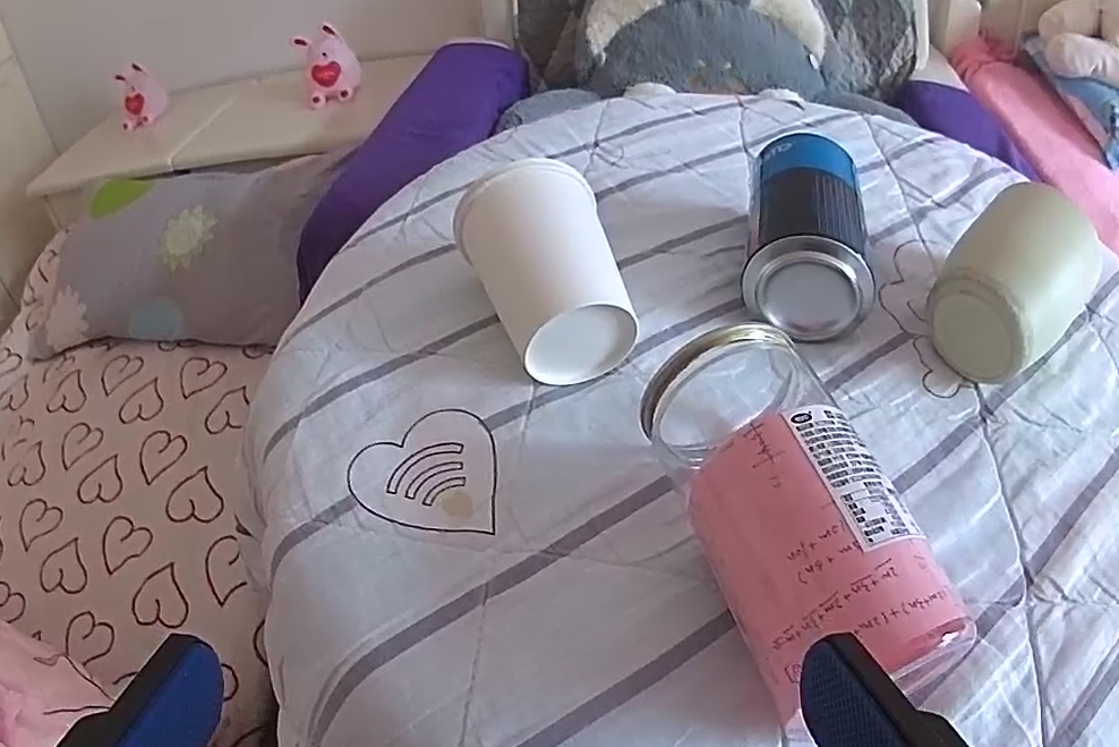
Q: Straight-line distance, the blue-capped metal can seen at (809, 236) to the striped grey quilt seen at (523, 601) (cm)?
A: About 20.0 cm
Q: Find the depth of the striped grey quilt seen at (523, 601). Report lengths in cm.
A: About 24.9 cm
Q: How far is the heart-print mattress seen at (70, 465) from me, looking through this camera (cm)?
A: About 92.9 cm
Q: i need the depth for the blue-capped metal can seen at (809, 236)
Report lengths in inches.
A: About 11.1 in
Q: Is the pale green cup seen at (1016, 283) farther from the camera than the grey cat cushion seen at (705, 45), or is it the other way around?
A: The grey cat cushion
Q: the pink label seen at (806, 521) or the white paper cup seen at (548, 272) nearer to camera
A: The pink label
